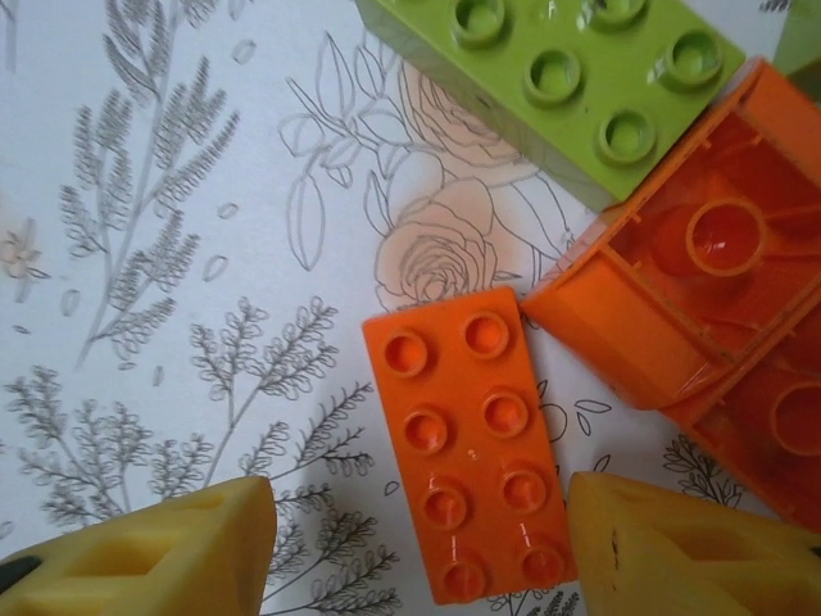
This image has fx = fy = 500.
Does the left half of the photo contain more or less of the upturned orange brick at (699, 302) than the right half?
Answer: less
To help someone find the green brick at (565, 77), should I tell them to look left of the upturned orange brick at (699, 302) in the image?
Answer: yes
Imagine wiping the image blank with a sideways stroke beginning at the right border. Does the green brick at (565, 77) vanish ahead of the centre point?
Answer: yes
